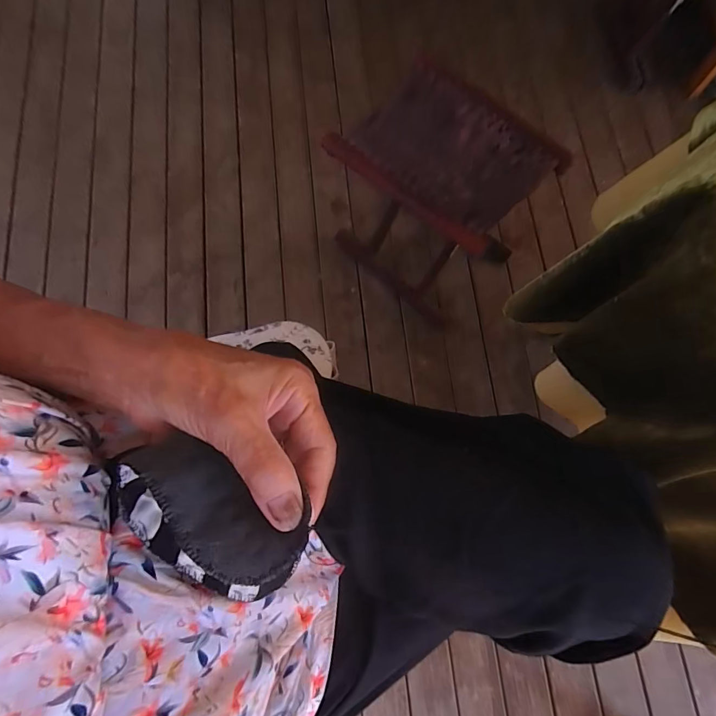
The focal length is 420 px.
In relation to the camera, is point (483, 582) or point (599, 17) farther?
point (599, 17)

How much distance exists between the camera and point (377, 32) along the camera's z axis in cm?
105.1

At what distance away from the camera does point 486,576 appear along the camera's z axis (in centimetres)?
27.6

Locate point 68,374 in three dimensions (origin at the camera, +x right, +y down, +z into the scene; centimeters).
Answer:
(-15.4, 1.0, 23.0)

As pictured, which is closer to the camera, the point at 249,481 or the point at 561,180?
the point at 249,481

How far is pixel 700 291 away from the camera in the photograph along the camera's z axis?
322 mm

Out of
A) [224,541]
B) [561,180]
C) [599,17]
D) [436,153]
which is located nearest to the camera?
[224,541]

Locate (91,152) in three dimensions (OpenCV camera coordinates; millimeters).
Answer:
(-566, -433, 947)

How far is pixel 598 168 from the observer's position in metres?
1.014

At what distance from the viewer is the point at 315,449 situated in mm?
212

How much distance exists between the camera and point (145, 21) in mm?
1039

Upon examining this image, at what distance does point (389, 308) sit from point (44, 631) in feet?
2.496

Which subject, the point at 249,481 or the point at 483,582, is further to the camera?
the point at 483,582

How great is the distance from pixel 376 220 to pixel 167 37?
26.39 inches

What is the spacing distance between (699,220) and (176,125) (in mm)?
1025

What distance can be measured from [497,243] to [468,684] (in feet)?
2.763

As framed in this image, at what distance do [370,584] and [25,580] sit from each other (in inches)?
7.97

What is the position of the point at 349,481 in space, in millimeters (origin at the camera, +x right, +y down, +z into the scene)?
(-6, 88, 291)

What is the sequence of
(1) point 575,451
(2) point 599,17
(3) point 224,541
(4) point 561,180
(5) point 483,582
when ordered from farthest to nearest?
(2) point 599,17
(4) point 561,180
(1) point 575,451
(5) point 483,582
(3) point 224,541

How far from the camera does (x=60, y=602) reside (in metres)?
0.190

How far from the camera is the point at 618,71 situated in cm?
105.9

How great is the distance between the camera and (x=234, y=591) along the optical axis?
0.239 metres

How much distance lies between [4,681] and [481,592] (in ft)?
0.837
